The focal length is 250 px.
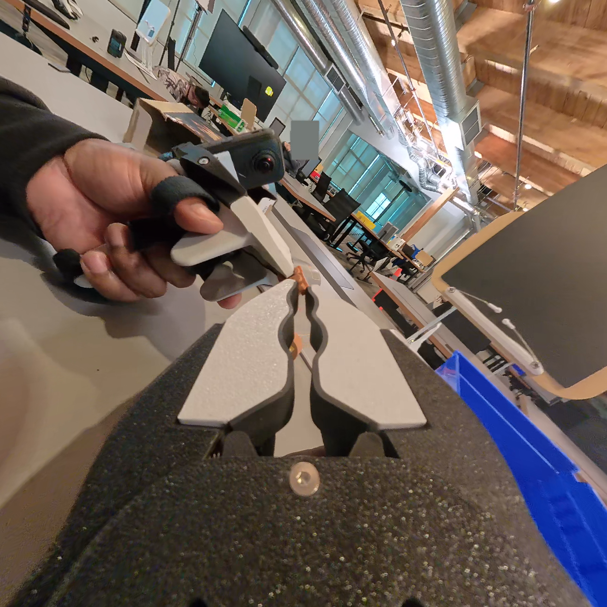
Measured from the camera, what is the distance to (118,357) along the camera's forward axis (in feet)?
0.571

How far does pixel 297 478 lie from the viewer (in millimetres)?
51

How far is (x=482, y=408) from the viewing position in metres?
0.394

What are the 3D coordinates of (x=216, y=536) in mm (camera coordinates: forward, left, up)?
(42, 14, -39)

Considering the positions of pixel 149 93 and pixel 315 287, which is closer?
pixel 315 287

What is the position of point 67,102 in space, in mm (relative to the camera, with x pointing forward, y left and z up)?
(408, 378, 322)

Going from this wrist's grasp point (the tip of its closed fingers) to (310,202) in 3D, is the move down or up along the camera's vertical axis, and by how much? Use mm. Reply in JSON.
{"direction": "up", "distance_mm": 1024}

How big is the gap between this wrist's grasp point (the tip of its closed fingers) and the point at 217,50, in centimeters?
616.8

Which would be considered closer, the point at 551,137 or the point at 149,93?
the point at 149,93

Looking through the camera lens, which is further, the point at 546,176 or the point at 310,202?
the point at 546,176

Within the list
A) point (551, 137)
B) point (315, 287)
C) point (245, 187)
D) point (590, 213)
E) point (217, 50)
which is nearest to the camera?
point (315, 287)

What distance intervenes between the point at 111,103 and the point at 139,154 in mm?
564

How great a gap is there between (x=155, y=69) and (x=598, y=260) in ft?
13.179

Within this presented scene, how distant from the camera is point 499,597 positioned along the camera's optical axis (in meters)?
0.037

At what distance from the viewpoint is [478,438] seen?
6.1 cm

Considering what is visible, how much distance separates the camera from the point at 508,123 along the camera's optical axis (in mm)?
3747

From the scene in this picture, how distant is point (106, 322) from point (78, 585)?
0.189 meters

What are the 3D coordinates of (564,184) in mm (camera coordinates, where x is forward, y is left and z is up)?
(4230, -4335, 1977)

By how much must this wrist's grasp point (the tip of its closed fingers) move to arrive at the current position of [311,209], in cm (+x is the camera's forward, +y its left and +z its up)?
(262.2, -8.8, 100.9)

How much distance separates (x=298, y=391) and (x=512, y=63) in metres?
4.388

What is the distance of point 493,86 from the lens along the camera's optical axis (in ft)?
12.429

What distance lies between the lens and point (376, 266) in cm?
447.6

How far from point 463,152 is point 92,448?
563.3 centimetres

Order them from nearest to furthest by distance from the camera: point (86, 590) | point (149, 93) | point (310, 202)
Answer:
point (86, 590) → point (149, 93) → point (310, 202)

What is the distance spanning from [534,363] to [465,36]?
4524 millimetres

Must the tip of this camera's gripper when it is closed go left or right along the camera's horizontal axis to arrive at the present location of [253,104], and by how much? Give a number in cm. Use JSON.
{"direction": "left", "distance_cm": 59.4}

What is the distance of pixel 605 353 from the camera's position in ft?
1.347
